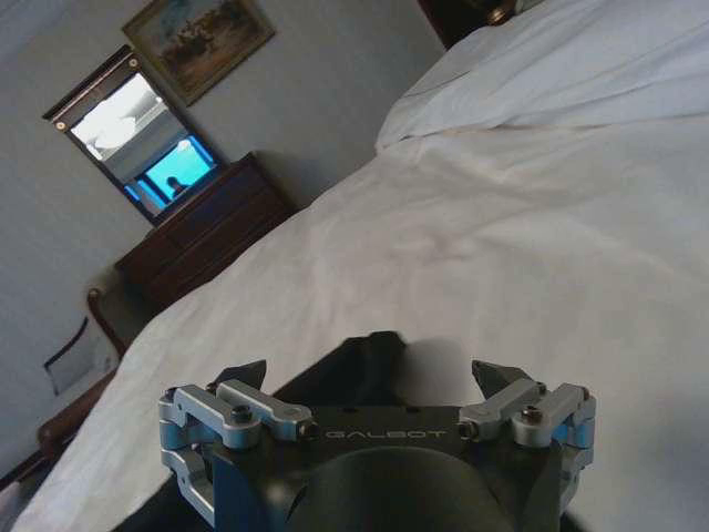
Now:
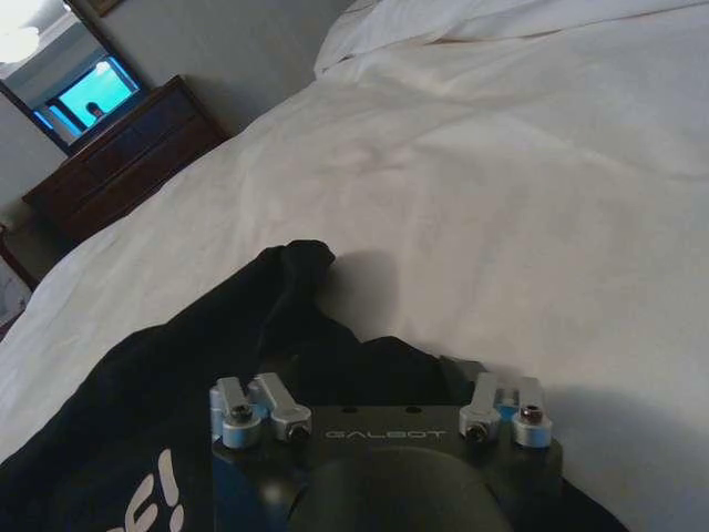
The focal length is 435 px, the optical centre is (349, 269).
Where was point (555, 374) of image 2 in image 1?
[617, 472]
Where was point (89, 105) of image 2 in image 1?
[169, 179]
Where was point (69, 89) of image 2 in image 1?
[154, 165]
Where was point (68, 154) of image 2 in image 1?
[153, 224]
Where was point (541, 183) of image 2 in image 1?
[597, 282]
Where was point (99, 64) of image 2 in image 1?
[180, 143]
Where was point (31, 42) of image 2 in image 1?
[129, 130]
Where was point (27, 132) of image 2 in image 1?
[122, 206]
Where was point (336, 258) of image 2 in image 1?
[408, 345]
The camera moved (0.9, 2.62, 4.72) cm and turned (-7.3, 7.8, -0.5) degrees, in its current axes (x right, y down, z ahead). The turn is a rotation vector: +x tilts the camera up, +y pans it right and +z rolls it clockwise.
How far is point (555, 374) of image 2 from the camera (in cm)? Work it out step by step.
In image 1: (617, 472)
Lens distortion: small
Without the rotation = (617, 472) rotated by (7.3, -7.8, 0.5) degrees = (530, 399)
Disparity in x = 530 − 555 = -25 px
Pixels from centre = 530 − 349 = 181 px
Depth = (focal length × move right − pixels from centre × move ahead) ÷ disparity = (435 × 0.9 − 181 × 4.72) ÷ (-25) = (391.5 − 854.32) ÷ (-25) = -462.82 ÷ (-25) = 18.5 cm
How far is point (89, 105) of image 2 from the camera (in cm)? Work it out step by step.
In image 1: (169, 179)
Lens distortion: small
Without the rotation = (169, 179) rotated by (7.3, -7.8, 0.5) degrees = (88, 108)
Disparity in y = 108 − 105 = 3 px, too small to triangulate
Depth ≈ 274.5 cm
